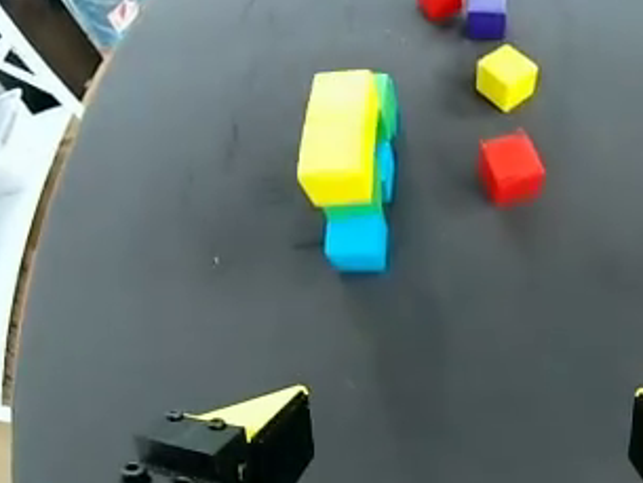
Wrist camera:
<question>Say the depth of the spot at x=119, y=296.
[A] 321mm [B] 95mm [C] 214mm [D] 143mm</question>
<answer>[A] 321mm</answer>
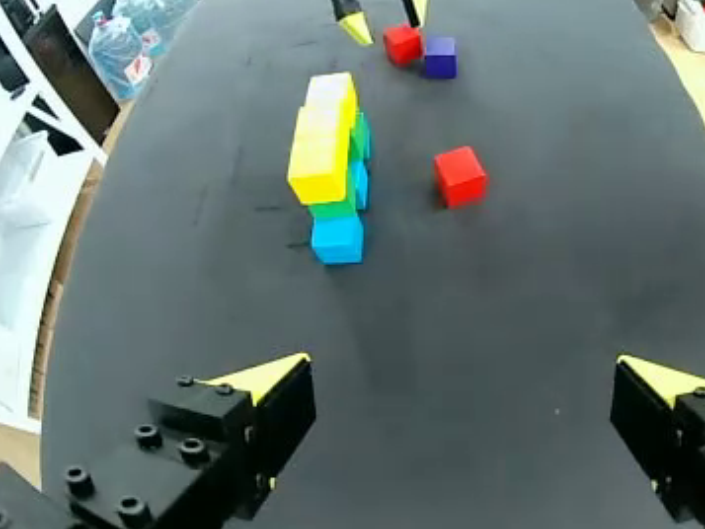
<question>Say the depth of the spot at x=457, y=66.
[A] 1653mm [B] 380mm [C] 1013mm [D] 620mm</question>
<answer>[B] 380mm</answer>
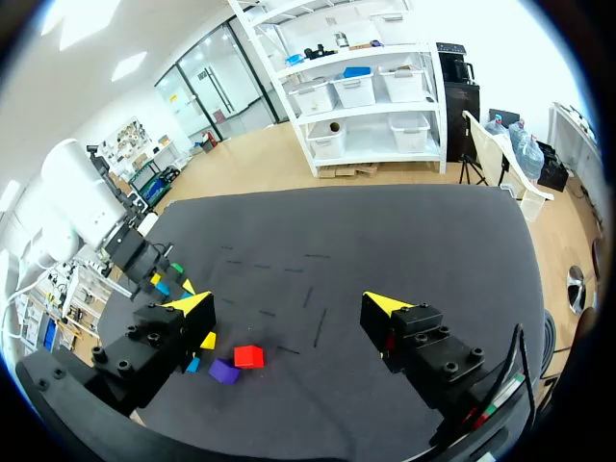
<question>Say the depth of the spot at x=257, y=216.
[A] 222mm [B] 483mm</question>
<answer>[B] 483mm</answer>
